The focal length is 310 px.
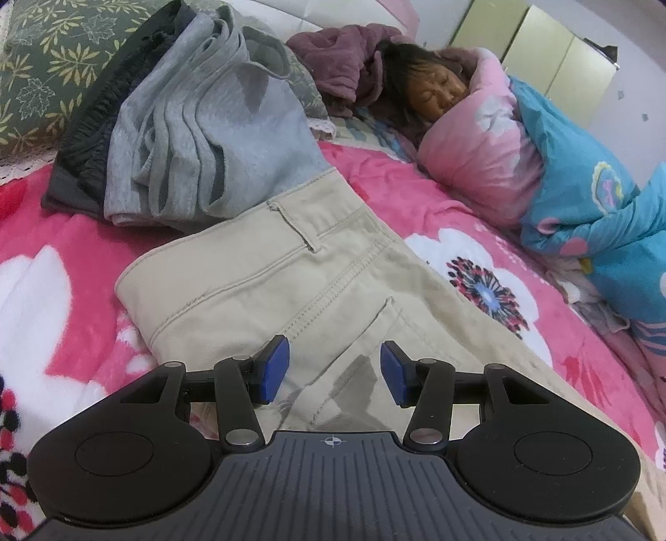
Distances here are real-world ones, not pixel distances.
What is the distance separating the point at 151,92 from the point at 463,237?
431mm

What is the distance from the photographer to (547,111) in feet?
1.669

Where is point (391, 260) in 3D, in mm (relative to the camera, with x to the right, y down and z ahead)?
(44, -10, 237)

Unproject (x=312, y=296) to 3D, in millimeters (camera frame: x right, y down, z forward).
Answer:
(-13, 14, 189)

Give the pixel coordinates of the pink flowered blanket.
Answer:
[50,233]

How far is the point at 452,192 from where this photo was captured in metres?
0.600

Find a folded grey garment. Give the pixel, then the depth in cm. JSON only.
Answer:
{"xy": [208, 137], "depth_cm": 18.2}

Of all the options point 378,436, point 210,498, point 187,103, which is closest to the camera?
point 210,498

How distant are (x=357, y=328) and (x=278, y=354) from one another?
68 millimetres

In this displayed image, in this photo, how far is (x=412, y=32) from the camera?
1009mm

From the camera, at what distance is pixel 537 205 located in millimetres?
468

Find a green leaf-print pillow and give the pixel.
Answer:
(46, 71)

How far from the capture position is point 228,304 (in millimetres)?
149

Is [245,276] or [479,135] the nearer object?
[245,276]

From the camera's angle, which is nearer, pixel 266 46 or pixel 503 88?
pixel 266 46

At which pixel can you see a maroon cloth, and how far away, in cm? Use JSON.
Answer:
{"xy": [346, 67], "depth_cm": 51.9}

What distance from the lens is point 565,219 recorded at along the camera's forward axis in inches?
17.80

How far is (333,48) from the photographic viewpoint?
1.696ft

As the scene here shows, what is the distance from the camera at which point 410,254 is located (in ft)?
0.803

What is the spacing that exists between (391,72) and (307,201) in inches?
22.00

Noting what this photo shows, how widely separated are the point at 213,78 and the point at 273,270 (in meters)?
0.167
